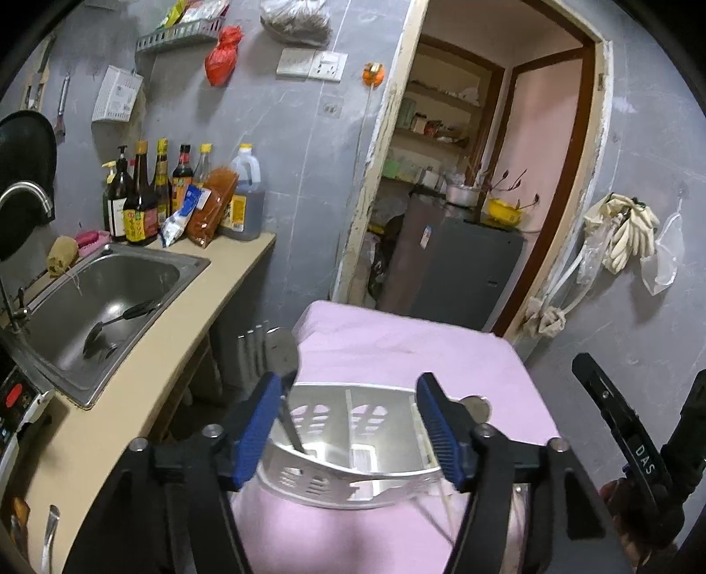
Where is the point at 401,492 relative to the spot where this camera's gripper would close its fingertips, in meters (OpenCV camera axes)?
(0.048, 0.131, 0.070)

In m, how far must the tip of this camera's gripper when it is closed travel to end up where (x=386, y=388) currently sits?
0.099

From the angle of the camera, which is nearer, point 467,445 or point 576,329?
point 467,445

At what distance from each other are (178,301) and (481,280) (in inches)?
49.80

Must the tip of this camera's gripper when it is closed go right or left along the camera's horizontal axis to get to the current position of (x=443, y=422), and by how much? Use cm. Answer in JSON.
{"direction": "right", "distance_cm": 3.2}

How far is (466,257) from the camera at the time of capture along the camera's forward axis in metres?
1.157

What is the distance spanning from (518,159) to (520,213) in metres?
0.429

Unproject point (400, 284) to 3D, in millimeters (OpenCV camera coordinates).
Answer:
(284, -131, 1481)

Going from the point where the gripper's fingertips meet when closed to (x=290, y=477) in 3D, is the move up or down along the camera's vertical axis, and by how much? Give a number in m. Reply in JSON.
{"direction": "down", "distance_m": 0.101}

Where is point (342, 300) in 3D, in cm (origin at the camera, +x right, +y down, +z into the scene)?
(-2.1, -2.5, 88.3)

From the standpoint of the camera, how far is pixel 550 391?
79.6 centimetres

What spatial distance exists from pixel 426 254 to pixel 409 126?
3.695 ft

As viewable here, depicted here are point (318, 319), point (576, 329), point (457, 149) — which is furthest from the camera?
point (457, 149)

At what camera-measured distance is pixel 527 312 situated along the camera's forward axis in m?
0.822

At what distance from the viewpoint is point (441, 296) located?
126.6 centimetres

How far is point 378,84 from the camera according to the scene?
20.26 inches

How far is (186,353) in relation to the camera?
33.4 centimetres

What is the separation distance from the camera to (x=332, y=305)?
51.6cm

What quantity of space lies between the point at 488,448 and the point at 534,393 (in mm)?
519

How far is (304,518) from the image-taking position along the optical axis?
206 mm

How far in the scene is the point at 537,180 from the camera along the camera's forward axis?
3.442ft

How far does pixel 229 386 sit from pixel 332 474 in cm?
111.0

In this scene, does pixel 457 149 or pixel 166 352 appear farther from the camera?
pixel 457 149

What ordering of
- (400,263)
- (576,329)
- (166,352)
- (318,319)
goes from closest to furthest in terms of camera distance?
(166,352) → (318,319) → (576,329) → (400,263)

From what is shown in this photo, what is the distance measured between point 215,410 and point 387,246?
1.427 m

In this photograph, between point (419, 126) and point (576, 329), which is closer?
point (576, 329)

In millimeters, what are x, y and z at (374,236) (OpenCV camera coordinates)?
(172, -483, 1791)
